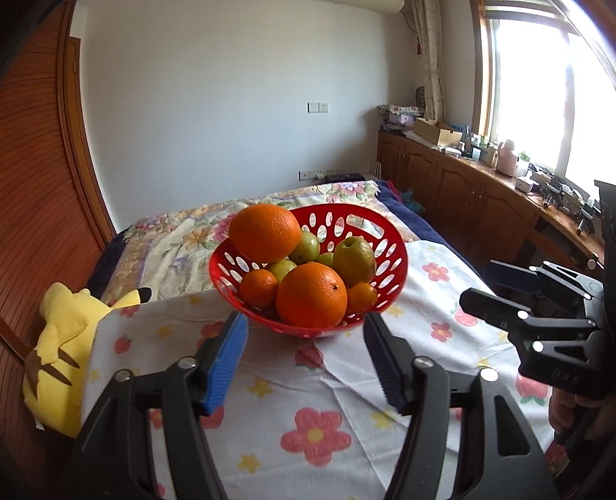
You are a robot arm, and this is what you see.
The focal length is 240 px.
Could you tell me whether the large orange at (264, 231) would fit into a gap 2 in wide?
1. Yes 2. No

2.

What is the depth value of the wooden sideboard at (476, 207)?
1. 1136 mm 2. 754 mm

1.

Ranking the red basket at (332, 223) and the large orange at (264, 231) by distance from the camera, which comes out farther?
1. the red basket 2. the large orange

1.

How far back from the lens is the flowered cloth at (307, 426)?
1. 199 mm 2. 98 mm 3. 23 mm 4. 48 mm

1.

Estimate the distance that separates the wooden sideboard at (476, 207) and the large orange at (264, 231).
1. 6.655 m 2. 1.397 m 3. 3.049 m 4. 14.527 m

2.

